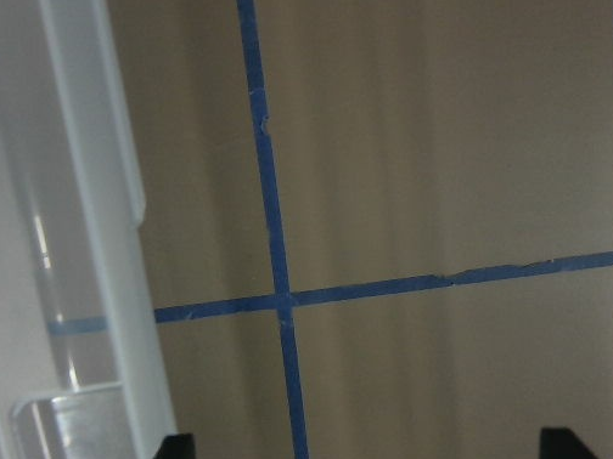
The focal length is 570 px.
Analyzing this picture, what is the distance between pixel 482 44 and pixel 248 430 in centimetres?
29.7

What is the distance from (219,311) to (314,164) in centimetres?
11.5

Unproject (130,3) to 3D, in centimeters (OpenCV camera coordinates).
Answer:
(-10.2, -13.2, 33.5)

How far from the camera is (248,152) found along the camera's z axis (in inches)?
13.97

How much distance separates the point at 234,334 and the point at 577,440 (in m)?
0.27

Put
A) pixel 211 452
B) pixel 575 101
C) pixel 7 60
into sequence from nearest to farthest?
pixel 7 60 → pixel 575 101 → pixel 211 452

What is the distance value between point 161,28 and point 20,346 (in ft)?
0.72

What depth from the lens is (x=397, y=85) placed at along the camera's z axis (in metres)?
0.35

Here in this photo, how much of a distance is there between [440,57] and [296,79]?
0.298 feet

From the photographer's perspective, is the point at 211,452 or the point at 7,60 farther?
the point at 211,452

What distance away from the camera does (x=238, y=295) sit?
14.63 inches

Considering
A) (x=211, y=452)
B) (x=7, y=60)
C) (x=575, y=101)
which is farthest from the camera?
(x=211, y=452)

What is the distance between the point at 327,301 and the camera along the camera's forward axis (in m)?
0.38

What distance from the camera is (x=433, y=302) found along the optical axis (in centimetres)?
38.0

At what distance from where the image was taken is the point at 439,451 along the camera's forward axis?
40.2 centimetres

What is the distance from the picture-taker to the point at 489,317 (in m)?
0.39

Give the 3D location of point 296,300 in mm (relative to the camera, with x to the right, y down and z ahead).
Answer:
(-7, 47, 375)

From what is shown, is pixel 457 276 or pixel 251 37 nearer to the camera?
pixel 251 37

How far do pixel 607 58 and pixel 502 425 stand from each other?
25.9cm

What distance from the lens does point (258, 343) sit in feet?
1.24

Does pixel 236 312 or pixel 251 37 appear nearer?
pixel 251 37

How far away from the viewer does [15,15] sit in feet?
1.09

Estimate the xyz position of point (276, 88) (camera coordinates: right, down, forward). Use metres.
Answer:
(-0.018, -0.087, 0.349)
